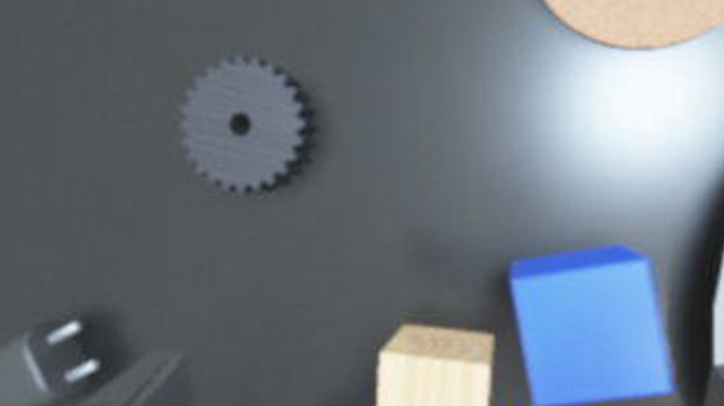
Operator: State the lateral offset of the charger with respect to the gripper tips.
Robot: Left: 7.0 in.
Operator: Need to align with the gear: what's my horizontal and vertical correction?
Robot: Left: 3.5 in, up: 1.2 in.
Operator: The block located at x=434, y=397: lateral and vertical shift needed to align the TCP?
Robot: Left: 0.1 in, down: 2.2 in.
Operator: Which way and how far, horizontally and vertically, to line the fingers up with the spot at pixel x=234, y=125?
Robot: Left: 3.5 in, up: 1.1 in.
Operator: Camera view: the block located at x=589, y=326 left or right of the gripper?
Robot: Right.
